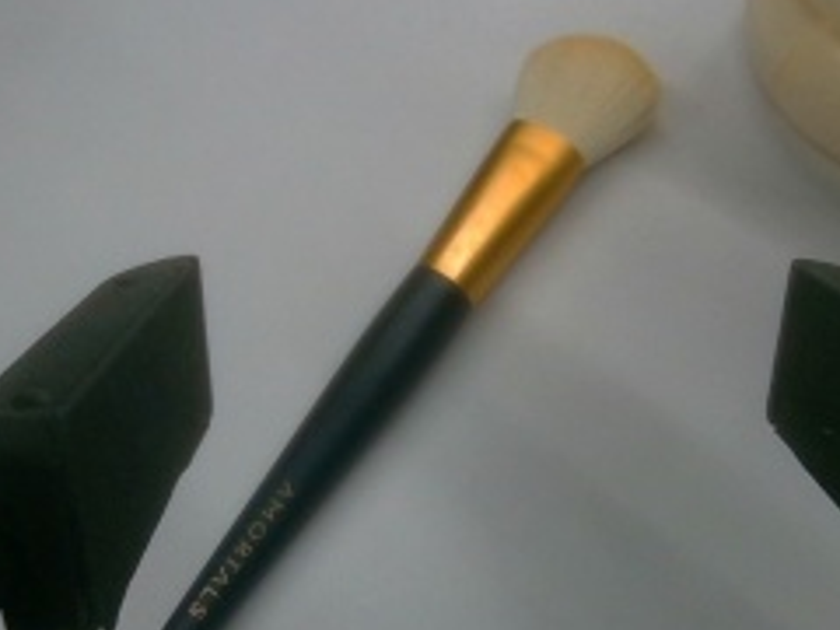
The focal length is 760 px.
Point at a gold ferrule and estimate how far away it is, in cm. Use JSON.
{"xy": [530, 169], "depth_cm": 17.5}
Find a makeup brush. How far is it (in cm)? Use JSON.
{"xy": [586, 82], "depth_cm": 17.7}
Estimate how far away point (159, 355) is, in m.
0.084
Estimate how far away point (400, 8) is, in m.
0.232
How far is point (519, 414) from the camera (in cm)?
16.4
